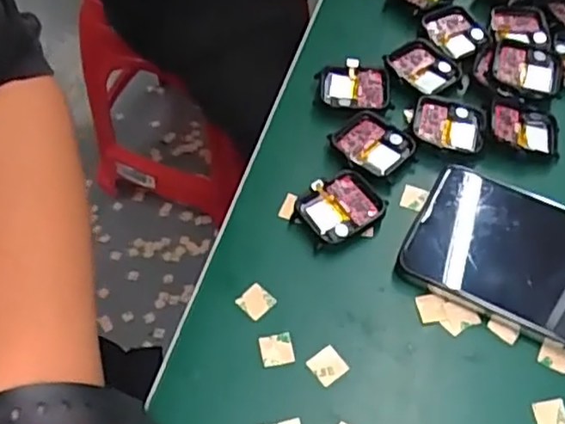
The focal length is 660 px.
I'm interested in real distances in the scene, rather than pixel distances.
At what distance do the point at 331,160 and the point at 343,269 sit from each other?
0.069 meters

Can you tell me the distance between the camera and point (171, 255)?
117.7 cm

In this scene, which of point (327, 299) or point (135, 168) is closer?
point (327, 299)

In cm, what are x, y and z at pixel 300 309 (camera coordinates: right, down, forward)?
(0.9, 4.9, 33.5)

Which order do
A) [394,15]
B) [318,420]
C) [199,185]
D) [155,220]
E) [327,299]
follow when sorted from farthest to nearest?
1. [155,220]
2. [199,185]
3. [394,15]
4. [327,299]
5. [318,420]

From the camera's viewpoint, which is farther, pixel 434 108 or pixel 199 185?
pixel 199 185

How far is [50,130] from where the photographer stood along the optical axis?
0.323 metres

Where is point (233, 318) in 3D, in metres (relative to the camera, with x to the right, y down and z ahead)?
(-0.025, 0.054, 0.335)

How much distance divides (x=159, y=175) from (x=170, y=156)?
151mm

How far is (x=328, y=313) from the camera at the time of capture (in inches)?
13.10

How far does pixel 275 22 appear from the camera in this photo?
79.0cm

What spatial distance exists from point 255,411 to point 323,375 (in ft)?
0.119

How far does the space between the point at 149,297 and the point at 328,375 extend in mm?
858

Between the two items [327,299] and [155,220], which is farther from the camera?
[155,220]

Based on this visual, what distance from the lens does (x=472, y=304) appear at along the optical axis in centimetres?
32.9

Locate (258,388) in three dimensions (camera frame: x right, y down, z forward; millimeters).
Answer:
(-11, 84, 315)

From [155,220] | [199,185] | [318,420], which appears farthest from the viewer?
[155,220]

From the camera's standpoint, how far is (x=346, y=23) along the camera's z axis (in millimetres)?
462

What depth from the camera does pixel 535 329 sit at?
12.52 inches

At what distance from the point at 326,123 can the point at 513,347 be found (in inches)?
6.62

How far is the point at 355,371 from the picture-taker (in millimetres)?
319

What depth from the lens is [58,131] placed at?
326 millimetres

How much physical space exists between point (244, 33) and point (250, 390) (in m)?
0.572
